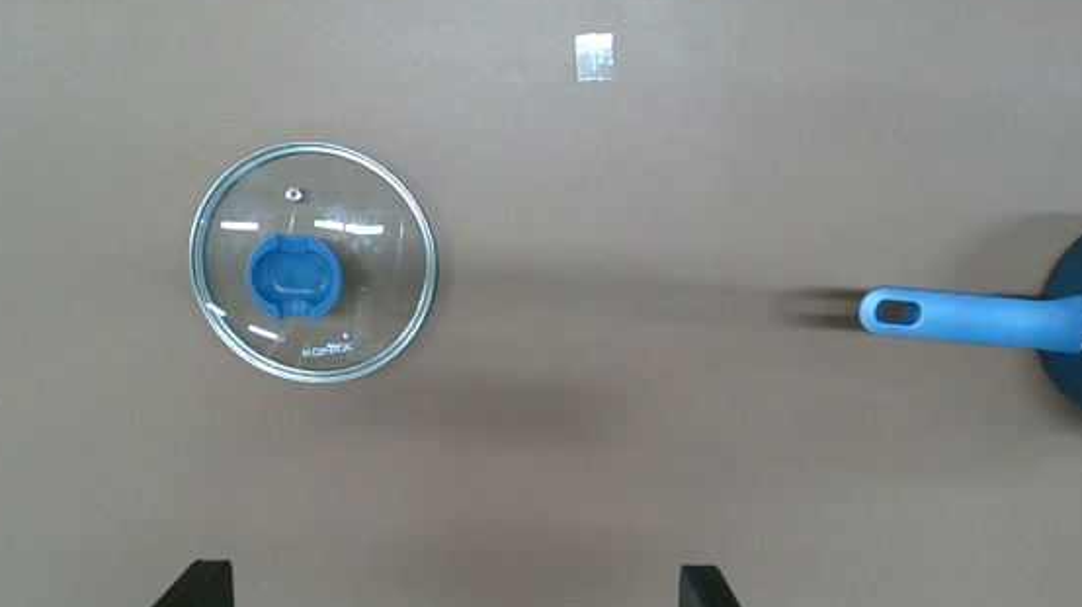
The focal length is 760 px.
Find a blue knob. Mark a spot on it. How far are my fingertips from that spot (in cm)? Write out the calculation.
Where the fingertips would meet: at (460, 579), depth ≈ 16.4 cm
Blue knob: at (291, 270), depth ≈ 48.9 cm
Forward = object depth - fingertip depth = 48.9 - 16.4 = 32.5 cm
Right of the fingertips ≈ -12.9 cm
Down from the fingertips ≈ -7.7 cm
Straight-line distance = sqrt(forward^2 + right^2 + down^2) = sqrt(32.5^2 + (-12.9)^2 + (-7.7)^2) = 35.8 cm
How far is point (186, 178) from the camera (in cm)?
52.2
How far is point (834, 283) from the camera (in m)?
0.539
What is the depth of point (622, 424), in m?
0.560
